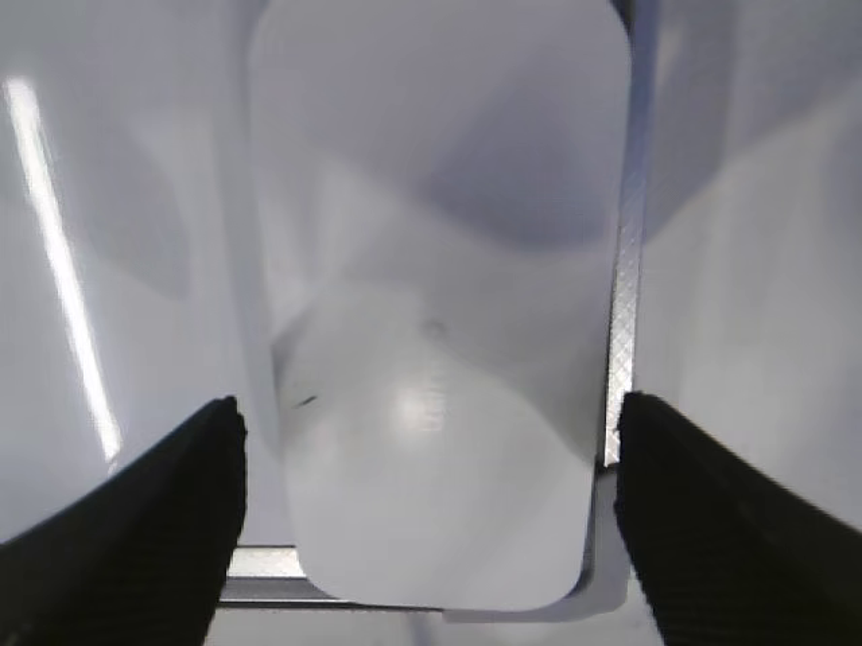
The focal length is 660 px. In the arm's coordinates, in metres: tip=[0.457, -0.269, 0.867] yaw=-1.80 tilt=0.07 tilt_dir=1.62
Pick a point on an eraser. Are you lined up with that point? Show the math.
Eraser: at (431, 269)
Going straight down, the gripper lands at: (431, 389)
Error right in the image: about 0.000 m
Error up in the image: about 0.026 m
Image right, in the arm's axes = (cos(yaw), sin(yaw)) = (cos(-1.80), sin(-1.80)) = (-0.227, -0.974)
Image up, in the arm's axes = (-sin(yaw), cos(yaw)) = (0.974, -0.227)
Move = error right * image right + error up * image up = 0.000 * (-0.227, -0.974) + 0.026 * (0.974, -0.227) = (0.025, -0.006) m
Goal = tip + move = (0.457, -0.269) + (0.025, -0.006) = (0.482, -0.275) m
Distance to move = sqrt(0.025^2 + (-0.006)^2) = 0.026 m
Lined up (within 0.02 m)? 0.026 >= 0.02, so no
